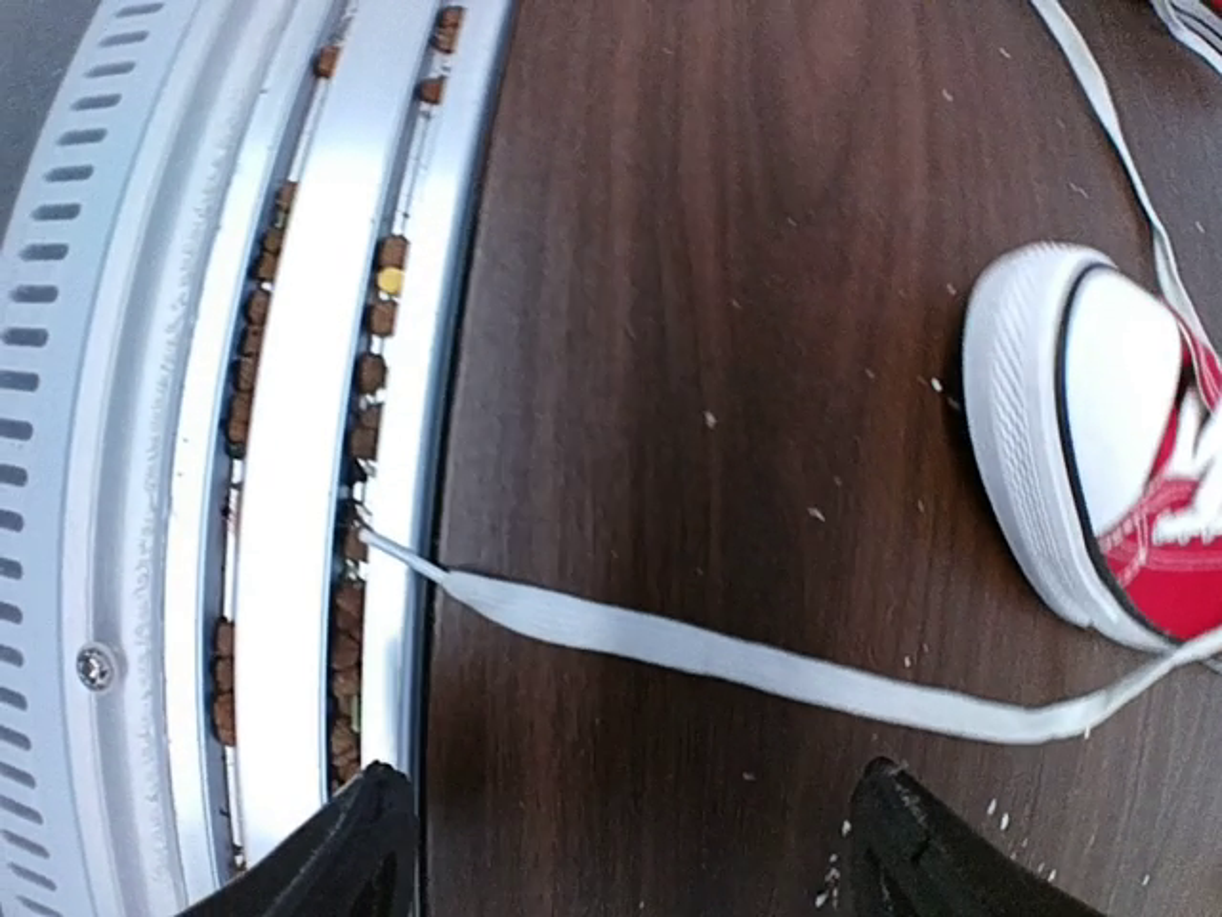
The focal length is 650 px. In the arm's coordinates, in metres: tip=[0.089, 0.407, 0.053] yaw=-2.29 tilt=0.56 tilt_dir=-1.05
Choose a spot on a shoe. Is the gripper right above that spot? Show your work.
Shoe: at (1093, 386)
Where the gripper would land: (592, 725)
Offset right in the image ≈ 0.105 m
Offset up in the image ≈ 0.071 m
Image right, in the arm's axes = (cos(yaw), sin(yaw)) = (cos(-2.29), sin(-2.29)) = (-0.659, -0.752)
Image up, in the arm's axes = (-sin(yaw), cos(yaw)) = (0.752, -0.659)
Move = offset right × image right + offset up × image up = 0.105 × (-0.659, -0.752) + 0.071 × (0.752, -0.659) = (-0.016, -0.126) m
New position = tip + move = (0.089, 0.407) + (-0.016, -0.126) = (0.073, 0.281) m
Distance to move = √((-0.016)² + (-0.126)²) = 0.127 m
Lined up (within 0.02 m)? 0.127 ≥ 0.02, so no
